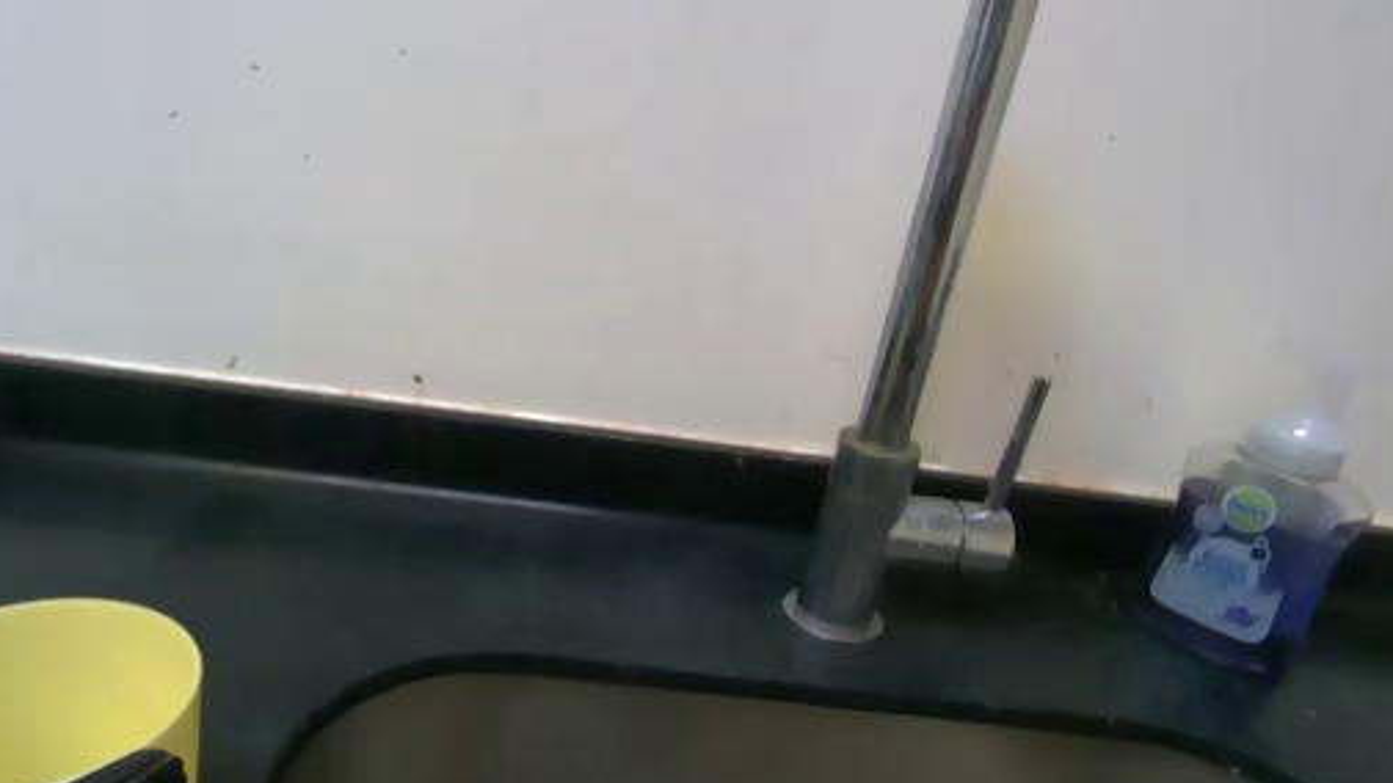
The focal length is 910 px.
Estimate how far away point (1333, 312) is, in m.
0.487
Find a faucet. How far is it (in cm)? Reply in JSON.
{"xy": [881, 525], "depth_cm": 41.1}
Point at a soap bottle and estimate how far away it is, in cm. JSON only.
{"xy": [1273, 514], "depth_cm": 42.9}
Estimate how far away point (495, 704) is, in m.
0.393
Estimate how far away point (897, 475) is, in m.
0.400
